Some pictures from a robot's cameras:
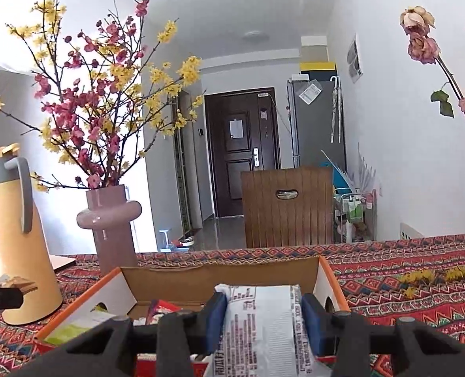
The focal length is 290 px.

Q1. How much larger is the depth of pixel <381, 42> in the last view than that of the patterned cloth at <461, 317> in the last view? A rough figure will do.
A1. Around 118 cm, I think.

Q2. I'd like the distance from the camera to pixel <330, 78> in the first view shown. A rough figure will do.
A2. That's 294 cm.

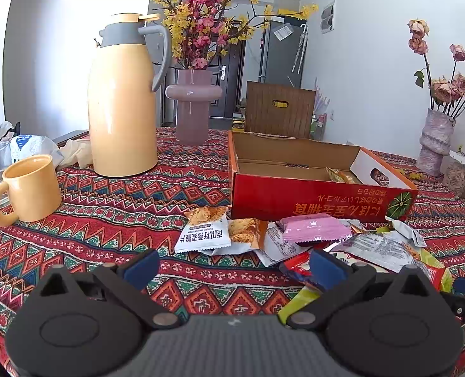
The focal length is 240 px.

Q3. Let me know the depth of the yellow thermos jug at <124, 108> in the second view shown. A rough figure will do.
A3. The depth is 36 cm.

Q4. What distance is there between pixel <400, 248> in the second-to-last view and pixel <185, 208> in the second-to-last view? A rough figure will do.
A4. ~334 cm

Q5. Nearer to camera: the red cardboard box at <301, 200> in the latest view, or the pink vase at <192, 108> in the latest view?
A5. It looks like the red cardboard box is nearer.

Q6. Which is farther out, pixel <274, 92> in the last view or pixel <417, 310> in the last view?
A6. Pixel <274, 92> in the last view lies farther out.

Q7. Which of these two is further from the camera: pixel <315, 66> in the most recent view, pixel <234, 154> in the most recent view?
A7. Pixel <315, 66> in the most recent view, by depth.

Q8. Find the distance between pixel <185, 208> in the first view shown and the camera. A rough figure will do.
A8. Close to 377 cm.

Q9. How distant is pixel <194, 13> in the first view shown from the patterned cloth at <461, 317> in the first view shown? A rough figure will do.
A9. I'd say 359 cm.

